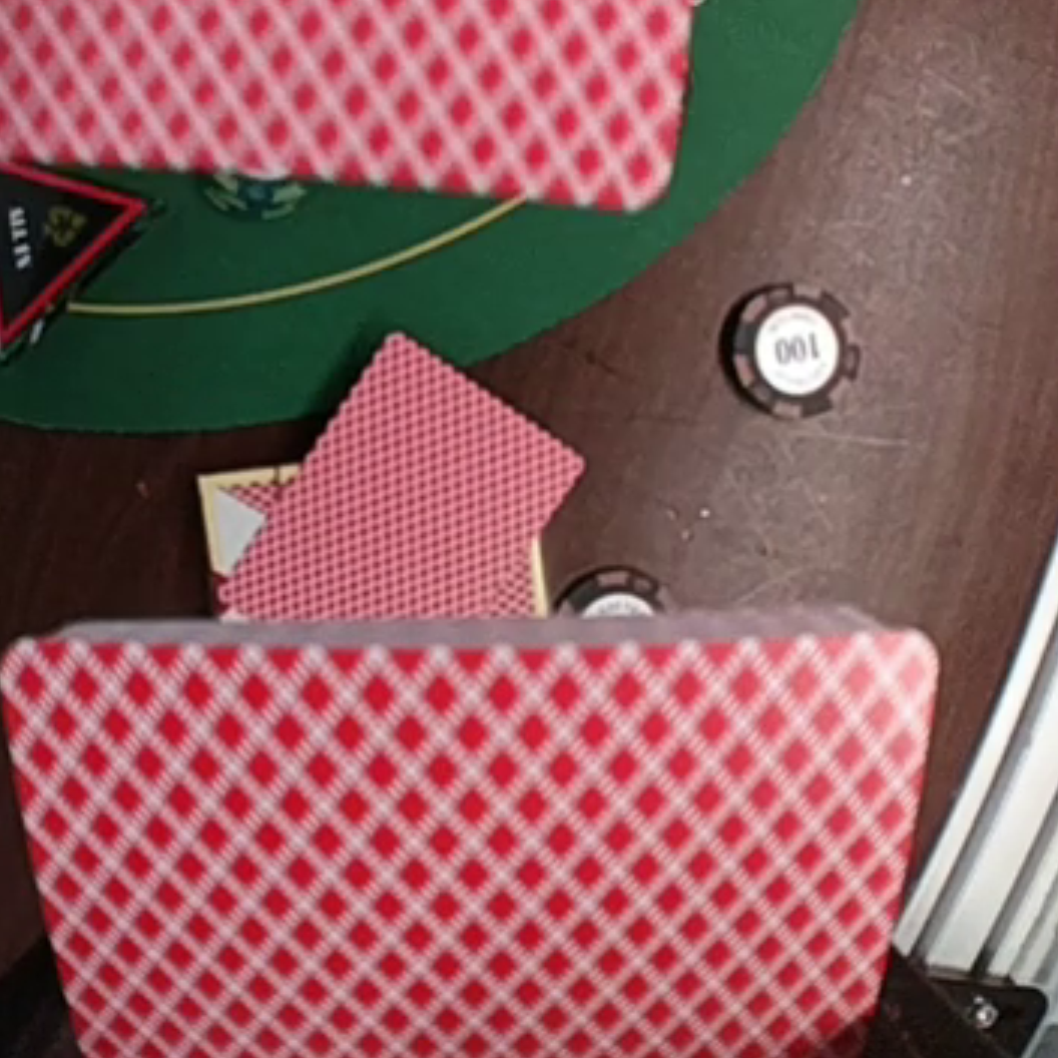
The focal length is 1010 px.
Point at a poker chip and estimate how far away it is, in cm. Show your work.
Location: (795, 359)
Edge pixels: (791, 287), (791, 419)
Size in pixels = 419 - 287 = 132 px
True size ~ 3.9 cm
Depth = focal length * true size / size in pixels = 1010 * 3.9 / 132 = 29.8 cm
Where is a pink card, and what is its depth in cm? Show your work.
Location: (425, 494)
Edge pixels: (303, 464), (504, 591)
Size in pixels = sqrt((504 - 303)**2 + (591 - 464)**2) = 238 px
True size ~ 6.4 cm
Depth = focal length * true size / size in pixels = 1010 * 6.4 / 238 = 27.2 cm
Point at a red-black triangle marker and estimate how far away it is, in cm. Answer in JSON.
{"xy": [52, 226], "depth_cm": 27.5}
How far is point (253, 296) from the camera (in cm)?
28.7
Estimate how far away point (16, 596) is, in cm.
29.0
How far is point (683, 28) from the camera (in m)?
0.060
